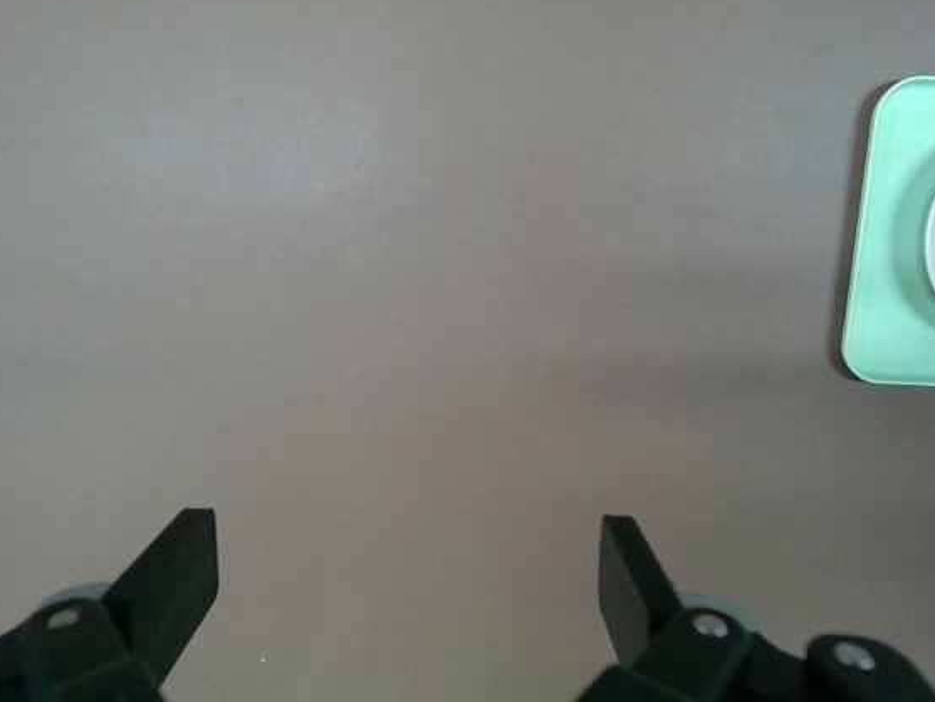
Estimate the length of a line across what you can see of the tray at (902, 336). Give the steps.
Real span: about 26.8 cm
Edges: (912, 78), (912, 383)
Apparent span = 383 - 78 = 305 px
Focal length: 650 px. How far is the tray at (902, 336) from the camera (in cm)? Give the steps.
Distance = focal length * real span / apparent span = 650 * 26.8 / 305 = 57.1 cm
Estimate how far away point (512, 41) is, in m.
0.565
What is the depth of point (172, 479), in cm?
63.9
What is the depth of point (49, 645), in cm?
10.1
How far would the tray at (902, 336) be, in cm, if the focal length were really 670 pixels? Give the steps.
Distance = focal length * real span / apparent span = 670 * 26.8 / 305 = 58.9 cm
